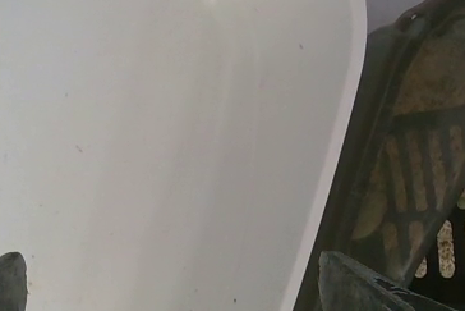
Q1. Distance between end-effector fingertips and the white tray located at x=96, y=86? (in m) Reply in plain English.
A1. The white tray is located 0.136 m from the end effector's fingertips.

